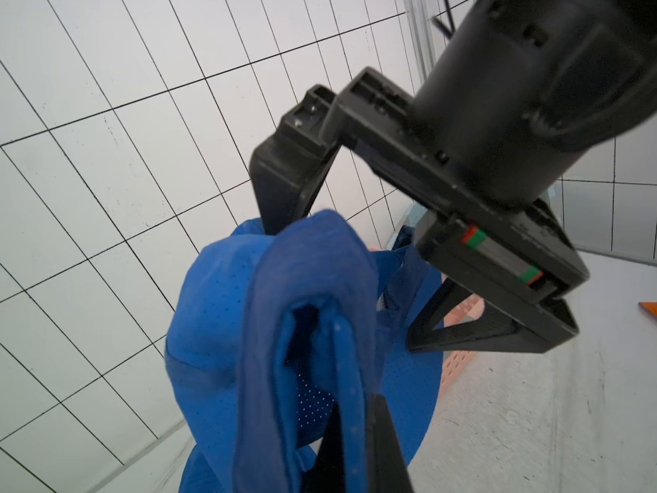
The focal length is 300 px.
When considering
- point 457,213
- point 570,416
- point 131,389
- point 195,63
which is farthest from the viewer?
point 131,389

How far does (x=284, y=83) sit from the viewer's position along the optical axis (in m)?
0.533

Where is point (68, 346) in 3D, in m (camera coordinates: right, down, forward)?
(-0.356, 0.129, 0.442)

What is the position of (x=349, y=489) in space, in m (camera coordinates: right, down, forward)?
(0.004, 0.045, 0.061)

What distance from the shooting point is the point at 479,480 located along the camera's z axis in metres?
0.301

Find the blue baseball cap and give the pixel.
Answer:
(220, 319)

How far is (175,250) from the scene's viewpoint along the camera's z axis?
49.5 centimetres

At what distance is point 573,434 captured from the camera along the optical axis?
300 mm

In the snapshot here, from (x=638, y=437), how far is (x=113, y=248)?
25.53 inches

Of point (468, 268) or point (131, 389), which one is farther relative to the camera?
point (131, 389)

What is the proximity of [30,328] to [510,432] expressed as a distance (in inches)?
23.47

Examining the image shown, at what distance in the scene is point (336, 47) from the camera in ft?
1.849

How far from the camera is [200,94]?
46.9 centimetres

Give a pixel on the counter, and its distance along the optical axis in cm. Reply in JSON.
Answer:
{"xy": [530, 414], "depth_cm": 33.0}

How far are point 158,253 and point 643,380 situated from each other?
63.8 cm

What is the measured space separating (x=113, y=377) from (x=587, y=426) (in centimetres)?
61.6

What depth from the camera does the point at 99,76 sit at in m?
0.402

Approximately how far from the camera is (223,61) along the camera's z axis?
0.476 meters

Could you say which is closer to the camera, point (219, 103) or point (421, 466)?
point (421, 466)
